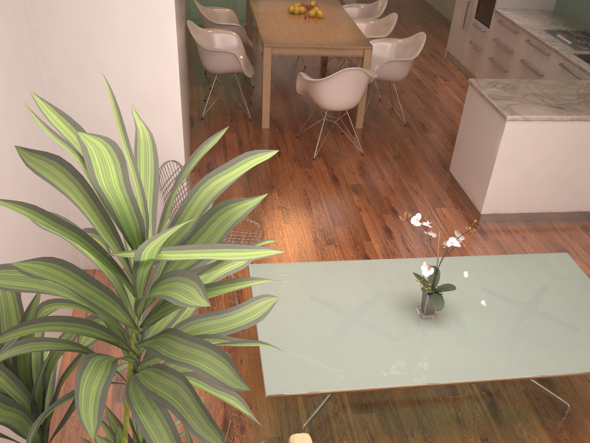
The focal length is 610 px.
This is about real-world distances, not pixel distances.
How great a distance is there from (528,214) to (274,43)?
8.93 feet

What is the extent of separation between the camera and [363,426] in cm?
303

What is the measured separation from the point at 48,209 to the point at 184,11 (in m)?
3.64

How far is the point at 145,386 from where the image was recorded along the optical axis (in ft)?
3.95

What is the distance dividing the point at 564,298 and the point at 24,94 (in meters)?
2.88

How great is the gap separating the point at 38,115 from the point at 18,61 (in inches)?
13.6

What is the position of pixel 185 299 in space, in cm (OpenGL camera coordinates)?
(-19, -13, -102)

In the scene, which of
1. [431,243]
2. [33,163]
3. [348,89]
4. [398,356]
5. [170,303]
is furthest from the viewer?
[348,89]

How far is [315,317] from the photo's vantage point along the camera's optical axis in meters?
2.90

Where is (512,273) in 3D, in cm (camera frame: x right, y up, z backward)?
(120, -29, -330)

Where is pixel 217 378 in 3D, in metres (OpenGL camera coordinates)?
(-0.14, -0.29, -1.09)

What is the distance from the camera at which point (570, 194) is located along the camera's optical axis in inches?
189

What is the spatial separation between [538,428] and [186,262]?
2587 mm

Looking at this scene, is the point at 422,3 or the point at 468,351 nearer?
the point at 468,351

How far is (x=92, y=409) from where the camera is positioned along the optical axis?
106cm

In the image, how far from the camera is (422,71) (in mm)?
7936

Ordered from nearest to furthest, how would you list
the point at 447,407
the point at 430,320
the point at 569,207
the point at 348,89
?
the point at 430,320 < the point at 447,407 < the point at 569,207 < the point at 348,89

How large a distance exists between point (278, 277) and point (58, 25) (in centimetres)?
170

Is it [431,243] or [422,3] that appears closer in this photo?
[431,243]

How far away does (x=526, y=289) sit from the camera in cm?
318

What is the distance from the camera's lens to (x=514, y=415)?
3.15 meters

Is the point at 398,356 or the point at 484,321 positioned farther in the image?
the point at 484,321

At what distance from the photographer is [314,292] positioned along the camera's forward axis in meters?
3.06
